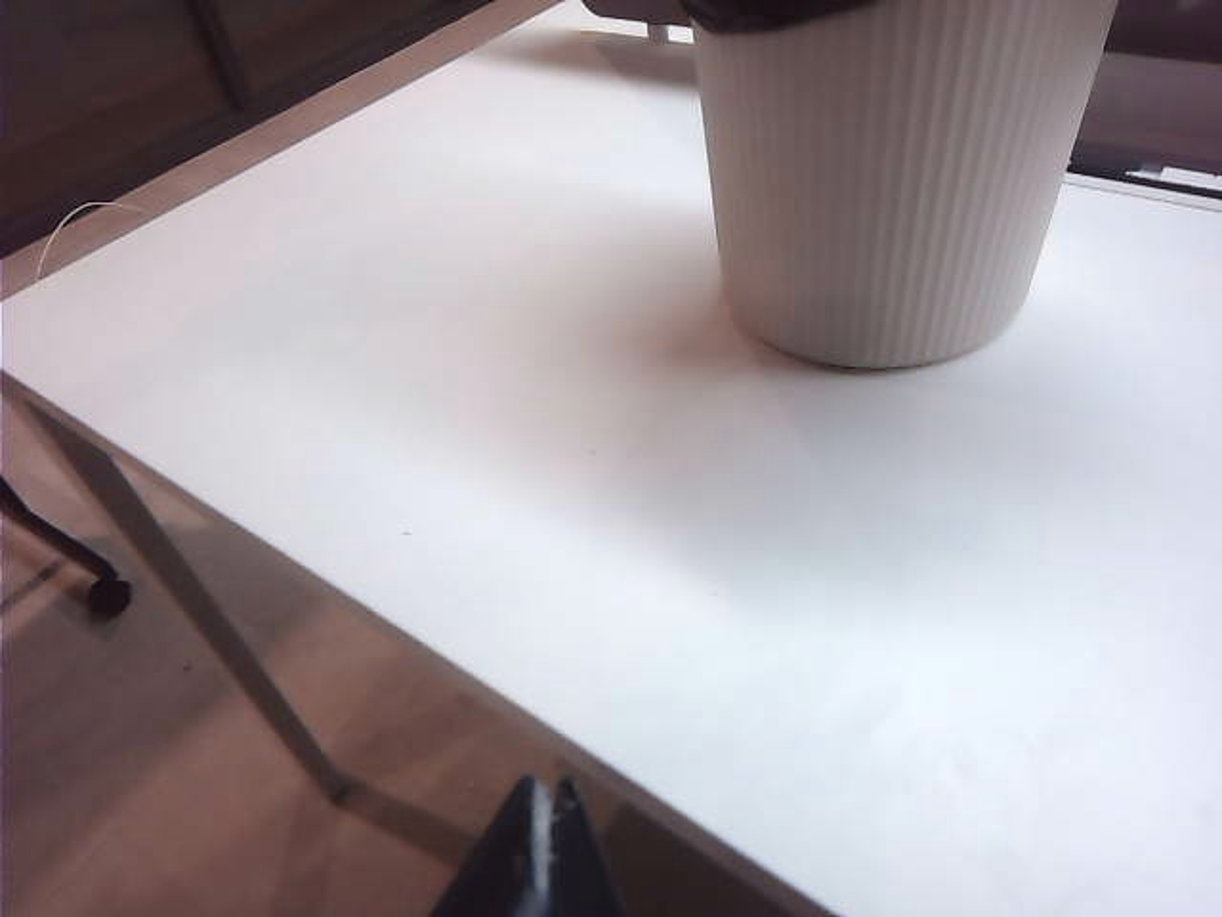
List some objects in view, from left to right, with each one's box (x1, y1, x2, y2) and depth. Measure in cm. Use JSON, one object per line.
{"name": "black office chair", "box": [0, 476, 132, 619], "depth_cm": 149.3}
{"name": "white ribbed trash bin", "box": [689, 0, 1115, 369], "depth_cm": 41.6}

